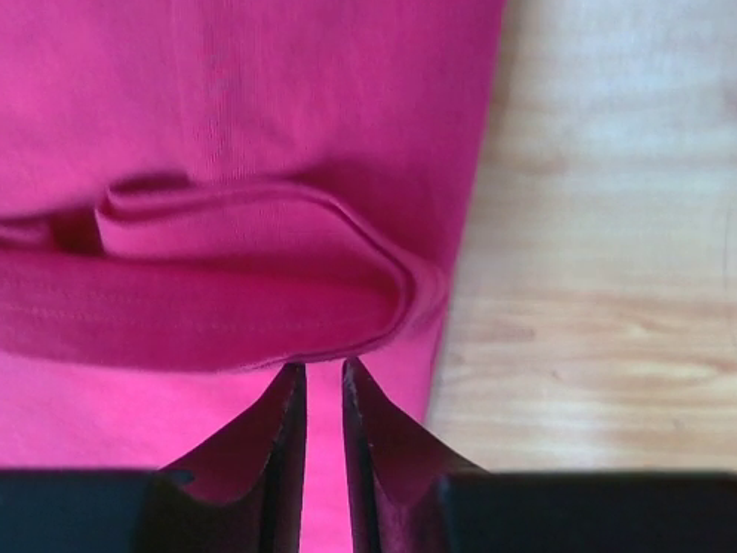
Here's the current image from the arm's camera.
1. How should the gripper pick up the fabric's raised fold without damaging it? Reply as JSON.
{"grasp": "pinch the raised edge between both fingers", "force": "gentle but firm", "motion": "lift slowly", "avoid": "yanking or snagging the fabric"}
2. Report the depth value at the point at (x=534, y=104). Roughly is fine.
129 mm.
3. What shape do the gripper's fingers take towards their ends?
Tapered, narrowing towards the tips
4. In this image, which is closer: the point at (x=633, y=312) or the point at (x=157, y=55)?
The point at (x=157, y=55).
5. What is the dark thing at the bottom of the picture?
It is the pair of dark fingers of the gripper.
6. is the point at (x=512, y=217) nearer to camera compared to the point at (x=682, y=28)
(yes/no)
No.
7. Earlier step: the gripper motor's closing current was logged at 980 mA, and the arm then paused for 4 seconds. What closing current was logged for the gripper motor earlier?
The logged closing current was 980 mA.
